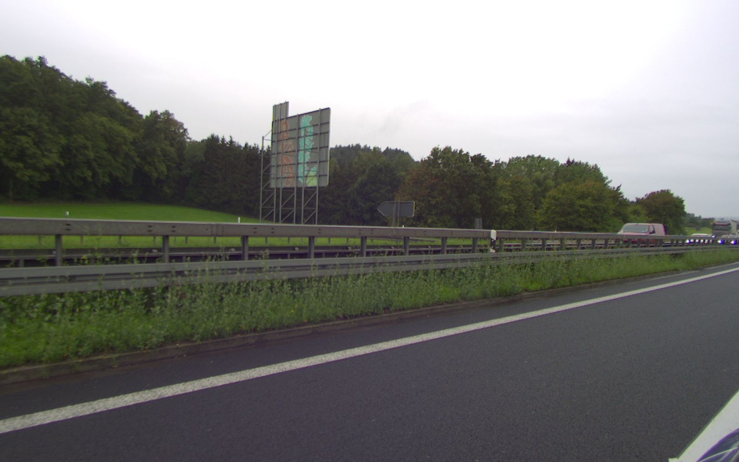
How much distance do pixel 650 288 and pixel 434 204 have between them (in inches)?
1456

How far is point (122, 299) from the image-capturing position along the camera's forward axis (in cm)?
582

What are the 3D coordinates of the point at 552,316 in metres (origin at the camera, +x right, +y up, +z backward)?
(3.34, -1.52, -8.99)

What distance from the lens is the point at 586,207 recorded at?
72022 mm

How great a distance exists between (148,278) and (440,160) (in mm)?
46071

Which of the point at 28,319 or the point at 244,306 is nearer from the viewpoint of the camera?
the point at 28,319

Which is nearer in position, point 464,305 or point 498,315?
point 498,315

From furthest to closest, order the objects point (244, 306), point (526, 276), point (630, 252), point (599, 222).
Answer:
point (599, 222), point (630, 252), point (526, 276), point (244, 306)

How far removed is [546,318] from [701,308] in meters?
4.11

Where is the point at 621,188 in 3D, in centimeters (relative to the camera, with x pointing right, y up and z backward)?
(4124, 667, -8152)

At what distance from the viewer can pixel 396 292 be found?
29.3ft

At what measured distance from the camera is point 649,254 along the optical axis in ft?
64.4

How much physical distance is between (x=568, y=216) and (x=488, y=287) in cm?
6596

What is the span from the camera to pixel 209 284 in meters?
6.38

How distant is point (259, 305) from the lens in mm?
6721

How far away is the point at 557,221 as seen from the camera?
71720 mm

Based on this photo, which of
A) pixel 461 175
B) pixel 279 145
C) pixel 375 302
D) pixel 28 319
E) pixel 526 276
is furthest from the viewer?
pixel 461 175

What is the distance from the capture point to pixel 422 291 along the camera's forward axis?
30.6 ft

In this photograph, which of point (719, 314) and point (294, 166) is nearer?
point (719, 314)

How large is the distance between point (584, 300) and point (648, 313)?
170 centimetres

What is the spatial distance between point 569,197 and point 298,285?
71689mm

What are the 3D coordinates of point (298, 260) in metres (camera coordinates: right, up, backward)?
(-1.19, -0.48, -7.73)

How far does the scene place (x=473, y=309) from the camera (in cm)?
997
